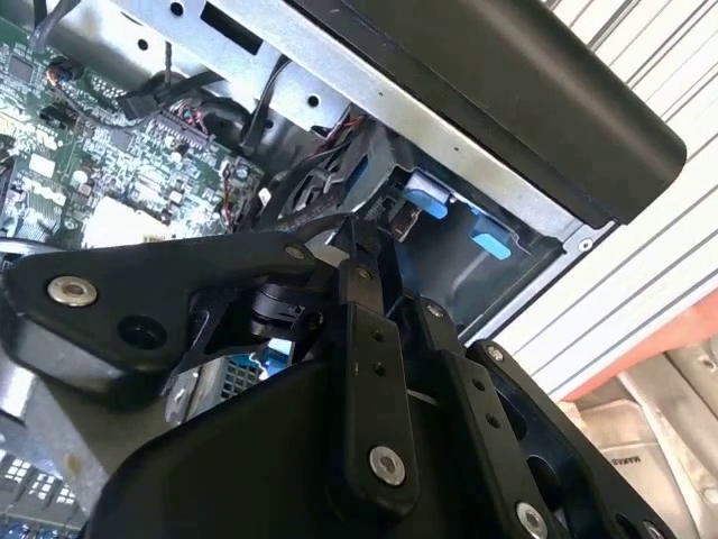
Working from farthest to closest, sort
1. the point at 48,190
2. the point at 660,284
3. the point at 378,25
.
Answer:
1. the point at 660,284
2. the point at 48,190
3. the point at 378,25

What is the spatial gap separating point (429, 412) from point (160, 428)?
0.049m

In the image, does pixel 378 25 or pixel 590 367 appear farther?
pixel 590 367

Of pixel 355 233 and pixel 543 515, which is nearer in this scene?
pixel 543 515

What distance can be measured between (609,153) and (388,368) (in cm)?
10.4

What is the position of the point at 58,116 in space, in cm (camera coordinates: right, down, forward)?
(-17.9, -9.1, 26.4)

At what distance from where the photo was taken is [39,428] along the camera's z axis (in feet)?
0.209

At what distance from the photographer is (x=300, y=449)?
0.225 ft

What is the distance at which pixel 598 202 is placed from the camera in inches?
5.66

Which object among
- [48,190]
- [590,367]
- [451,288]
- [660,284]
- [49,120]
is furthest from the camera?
[590,367]

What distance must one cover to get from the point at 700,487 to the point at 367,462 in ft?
2.283

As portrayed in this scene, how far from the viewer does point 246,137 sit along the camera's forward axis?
0.672ft

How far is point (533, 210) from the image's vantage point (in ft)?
0.481

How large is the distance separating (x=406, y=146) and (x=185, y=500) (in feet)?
0.428

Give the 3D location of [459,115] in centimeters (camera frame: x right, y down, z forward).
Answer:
(2.9, -4.4, 12.7)

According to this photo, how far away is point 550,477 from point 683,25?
0.306 meters

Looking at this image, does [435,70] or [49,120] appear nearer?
[435,70]

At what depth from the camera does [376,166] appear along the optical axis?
16.7cm

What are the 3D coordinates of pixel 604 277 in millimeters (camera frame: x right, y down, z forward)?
(213, 8, 381)

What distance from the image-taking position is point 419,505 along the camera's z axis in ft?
0.220

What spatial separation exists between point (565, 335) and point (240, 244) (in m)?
0.397

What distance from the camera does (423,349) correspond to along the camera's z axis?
0.354 ft

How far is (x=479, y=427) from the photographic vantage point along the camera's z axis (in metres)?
0.079
